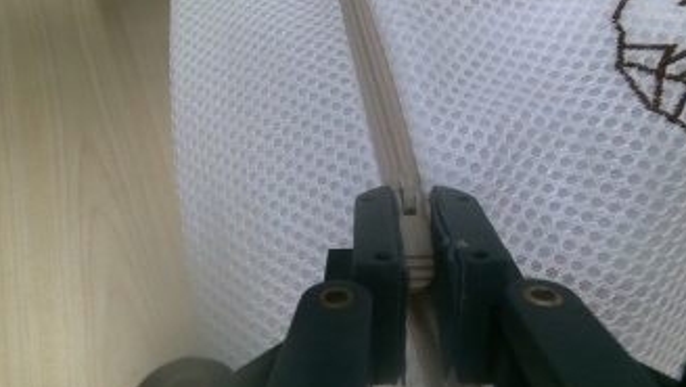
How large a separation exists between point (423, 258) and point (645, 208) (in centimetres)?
6.9

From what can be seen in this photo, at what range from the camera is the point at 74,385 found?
0.606 feet

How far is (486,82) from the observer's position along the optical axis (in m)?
0.142

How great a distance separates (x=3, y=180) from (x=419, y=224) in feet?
0.764

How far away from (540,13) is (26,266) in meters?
0.237

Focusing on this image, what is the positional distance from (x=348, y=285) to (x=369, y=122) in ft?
0.229

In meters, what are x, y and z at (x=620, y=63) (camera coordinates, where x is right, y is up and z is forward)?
(0.083, 0.039, 0.130)

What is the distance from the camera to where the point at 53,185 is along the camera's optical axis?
230 millimetres

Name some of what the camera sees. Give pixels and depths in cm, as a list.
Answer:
- bag [513,105]: 13.8 cm
- zipper [369,63]: 14.2 cm

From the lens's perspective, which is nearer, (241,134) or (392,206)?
(392,206)

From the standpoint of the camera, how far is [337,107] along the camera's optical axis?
141 millimetres

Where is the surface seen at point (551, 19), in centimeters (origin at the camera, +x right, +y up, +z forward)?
(6.6, 5.5, 14.1)

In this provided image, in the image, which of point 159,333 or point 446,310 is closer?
point 446,310

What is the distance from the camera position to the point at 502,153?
0.427ft

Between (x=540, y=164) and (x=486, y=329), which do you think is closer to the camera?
(x=486, y=329)

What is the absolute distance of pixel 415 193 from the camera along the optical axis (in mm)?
111

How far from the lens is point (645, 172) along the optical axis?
0.119 metres

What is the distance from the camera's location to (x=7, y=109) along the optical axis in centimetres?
25.9
